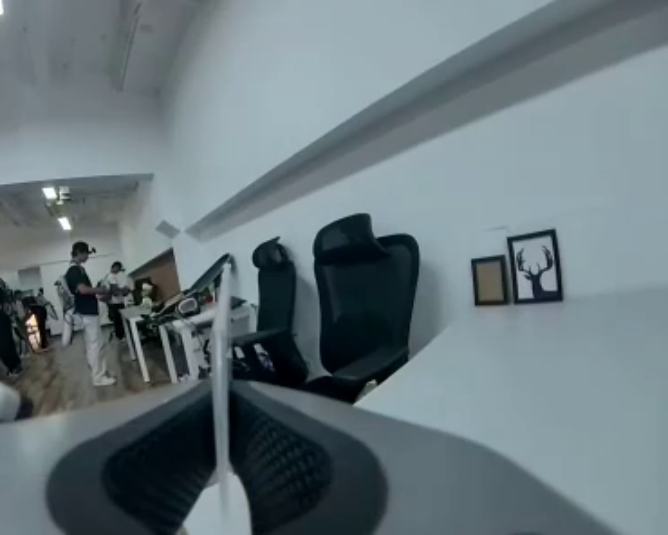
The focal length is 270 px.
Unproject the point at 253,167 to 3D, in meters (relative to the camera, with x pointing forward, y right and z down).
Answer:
(1.329, -0.398, -0.530)

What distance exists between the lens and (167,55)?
65.18 inches

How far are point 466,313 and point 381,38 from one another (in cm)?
90.1

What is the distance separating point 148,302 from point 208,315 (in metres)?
1.427

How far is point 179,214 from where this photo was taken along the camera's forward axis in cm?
215.0

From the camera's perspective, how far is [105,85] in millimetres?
1632

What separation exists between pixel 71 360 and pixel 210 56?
4264mm

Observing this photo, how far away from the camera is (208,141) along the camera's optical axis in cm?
158.2

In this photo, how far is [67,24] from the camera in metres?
0.913

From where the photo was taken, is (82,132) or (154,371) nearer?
(82,132)

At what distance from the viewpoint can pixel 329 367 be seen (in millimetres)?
1189

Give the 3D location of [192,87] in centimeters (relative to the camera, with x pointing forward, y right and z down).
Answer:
(159.7, -96.7, -136.8)

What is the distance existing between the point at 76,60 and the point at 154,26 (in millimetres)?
857

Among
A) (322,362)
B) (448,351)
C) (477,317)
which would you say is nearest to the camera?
(448,351)

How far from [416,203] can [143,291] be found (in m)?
2.936

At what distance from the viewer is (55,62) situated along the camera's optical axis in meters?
1.132

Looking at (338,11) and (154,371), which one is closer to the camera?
(338,11)

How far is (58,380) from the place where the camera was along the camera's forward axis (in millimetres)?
1996

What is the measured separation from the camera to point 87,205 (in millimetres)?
3234

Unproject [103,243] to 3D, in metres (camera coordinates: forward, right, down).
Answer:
(3.532, -3.870, -0.391)

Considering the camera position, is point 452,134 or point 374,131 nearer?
point 452,134

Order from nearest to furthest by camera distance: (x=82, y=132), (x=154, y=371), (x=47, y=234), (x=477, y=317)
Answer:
(x=477, y=317) → (x=82, y=132) → (x=154, y=371) → (x=47, y=234)

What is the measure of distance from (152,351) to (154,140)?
2.652 m
